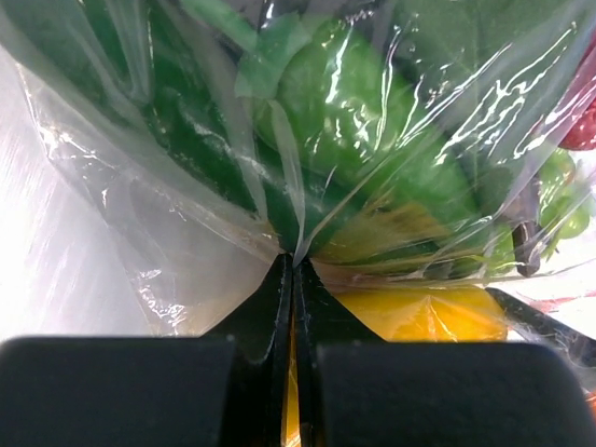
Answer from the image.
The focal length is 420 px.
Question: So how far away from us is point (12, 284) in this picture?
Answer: 12.2 cm

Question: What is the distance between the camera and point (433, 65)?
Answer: 13.0 cm

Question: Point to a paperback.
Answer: paperback not found

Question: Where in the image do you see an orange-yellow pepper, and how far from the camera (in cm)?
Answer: (418, 314), 15.3 cm

